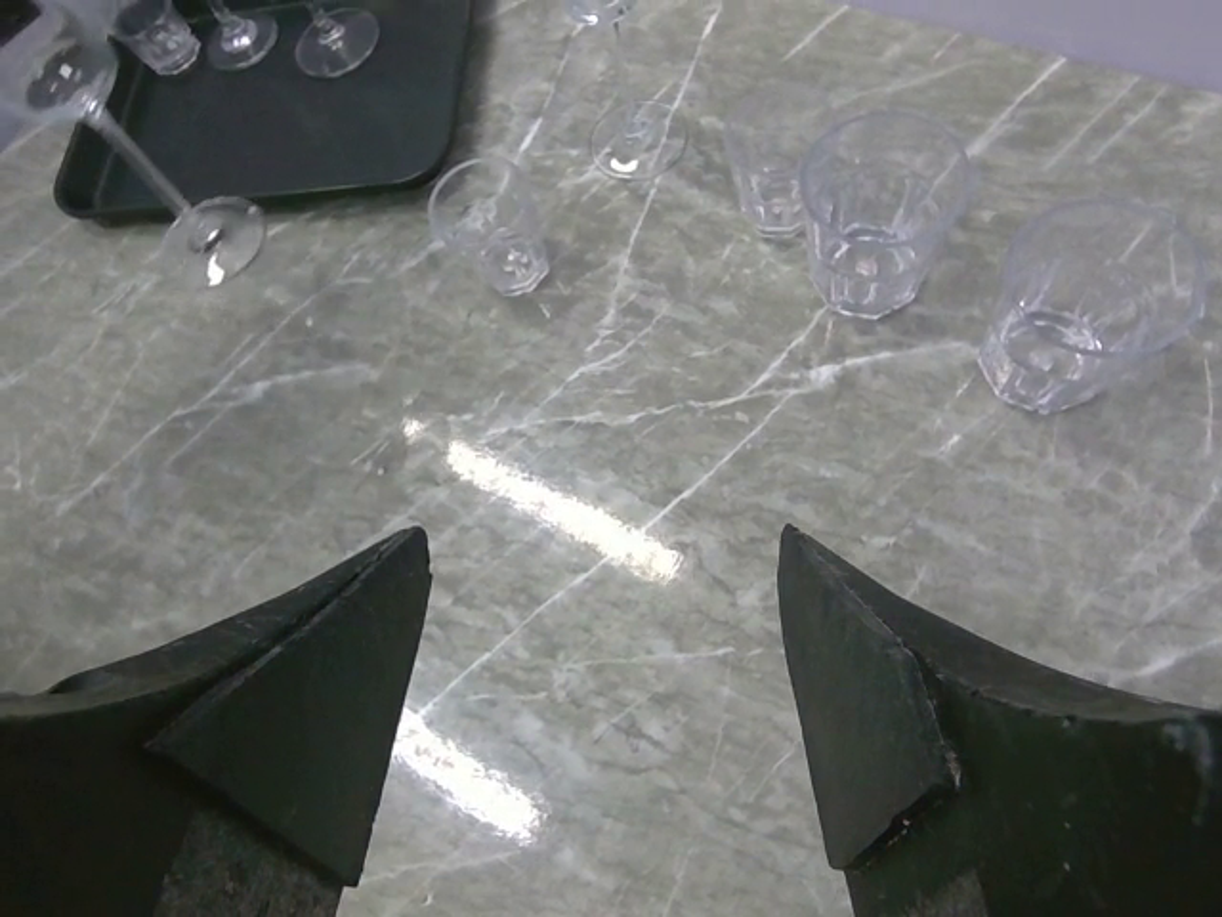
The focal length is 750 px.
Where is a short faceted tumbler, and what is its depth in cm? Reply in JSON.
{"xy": [1104, 276], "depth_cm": 42.5}
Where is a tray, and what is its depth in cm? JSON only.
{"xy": [273, 134], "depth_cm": 60.1}
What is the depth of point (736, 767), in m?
0.39
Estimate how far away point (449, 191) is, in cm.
54.3
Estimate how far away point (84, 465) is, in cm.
53.1
